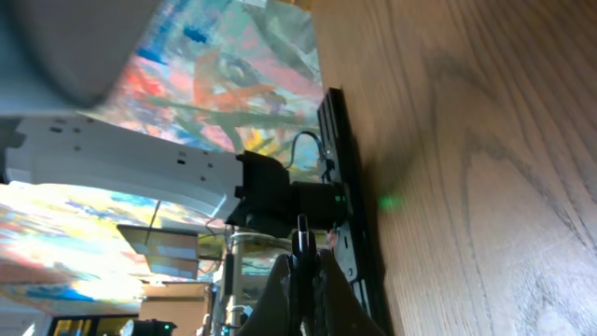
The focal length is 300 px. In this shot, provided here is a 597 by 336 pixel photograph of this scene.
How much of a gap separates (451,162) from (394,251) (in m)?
0.116

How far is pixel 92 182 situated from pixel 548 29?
0.366 m

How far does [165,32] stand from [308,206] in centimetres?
68.9

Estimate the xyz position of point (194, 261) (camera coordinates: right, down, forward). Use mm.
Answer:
(-689, 649, 2054)

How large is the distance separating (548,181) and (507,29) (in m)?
0.115

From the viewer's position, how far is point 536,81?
0.196 metres

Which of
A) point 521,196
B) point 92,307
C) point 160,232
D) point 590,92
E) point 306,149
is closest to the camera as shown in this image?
point 590,92

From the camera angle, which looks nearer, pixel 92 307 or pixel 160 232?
pixel 160 232

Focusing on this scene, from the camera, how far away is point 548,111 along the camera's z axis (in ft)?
0.611

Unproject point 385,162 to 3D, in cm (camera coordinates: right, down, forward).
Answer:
(10.5, -0.4, 35.5)

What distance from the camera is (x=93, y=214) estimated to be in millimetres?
1739

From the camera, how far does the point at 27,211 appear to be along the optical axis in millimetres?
1658

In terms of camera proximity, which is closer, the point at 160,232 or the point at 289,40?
the point at 289,40

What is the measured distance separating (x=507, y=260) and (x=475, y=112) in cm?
11.3

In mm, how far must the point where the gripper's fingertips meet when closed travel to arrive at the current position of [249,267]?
1458

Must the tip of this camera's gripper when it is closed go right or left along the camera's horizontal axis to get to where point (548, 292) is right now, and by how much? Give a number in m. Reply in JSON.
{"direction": "right", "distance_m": 0.149}

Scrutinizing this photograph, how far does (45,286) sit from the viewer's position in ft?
9.616

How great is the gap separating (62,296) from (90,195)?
2.652 m

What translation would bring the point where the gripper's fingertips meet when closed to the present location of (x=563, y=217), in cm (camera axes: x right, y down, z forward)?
(15.5, -0.5, 7.8)

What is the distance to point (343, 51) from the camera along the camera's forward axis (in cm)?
50.6

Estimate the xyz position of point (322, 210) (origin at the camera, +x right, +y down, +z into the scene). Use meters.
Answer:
(0.034, 0.056, 0.385)

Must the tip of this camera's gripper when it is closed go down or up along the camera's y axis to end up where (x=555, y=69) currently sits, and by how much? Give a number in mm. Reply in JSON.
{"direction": "up", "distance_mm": 95}

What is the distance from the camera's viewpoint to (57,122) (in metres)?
0.259

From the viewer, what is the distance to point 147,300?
11.448 feet

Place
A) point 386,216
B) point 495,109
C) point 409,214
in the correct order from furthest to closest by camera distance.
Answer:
point 386,216
point 409,214
point 495,109

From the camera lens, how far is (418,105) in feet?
1.011

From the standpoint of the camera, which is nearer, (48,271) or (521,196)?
(521,196)
